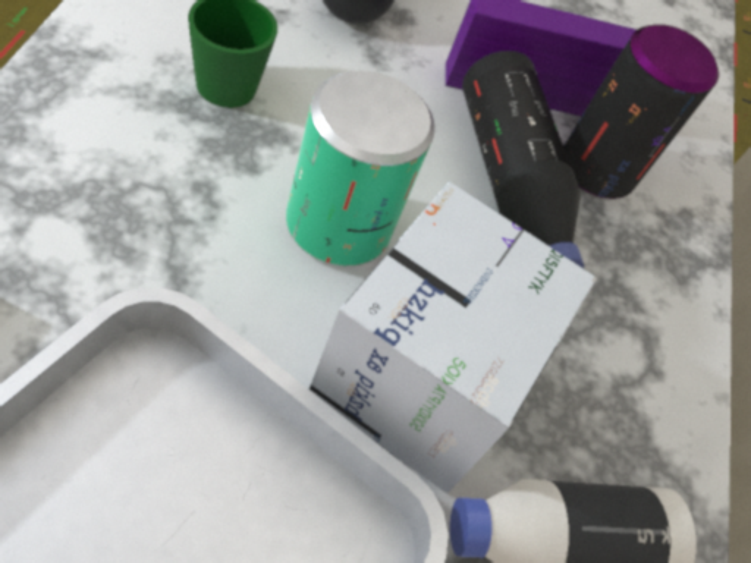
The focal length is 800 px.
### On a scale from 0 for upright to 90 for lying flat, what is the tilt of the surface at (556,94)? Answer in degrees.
0

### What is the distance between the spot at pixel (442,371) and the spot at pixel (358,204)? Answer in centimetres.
13

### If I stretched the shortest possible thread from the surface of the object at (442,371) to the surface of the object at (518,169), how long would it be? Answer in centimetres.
4

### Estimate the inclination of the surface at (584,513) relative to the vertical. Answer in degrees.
86

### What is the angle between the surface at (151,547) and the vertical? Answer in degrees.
90

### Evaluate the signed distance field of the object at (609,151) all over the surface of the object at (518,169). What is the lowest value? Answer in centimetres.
2

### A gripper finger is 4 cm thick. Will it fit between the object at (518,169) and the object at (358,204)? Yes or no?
yes

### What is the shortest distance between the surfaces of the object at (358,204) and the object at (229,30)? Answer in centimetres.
8

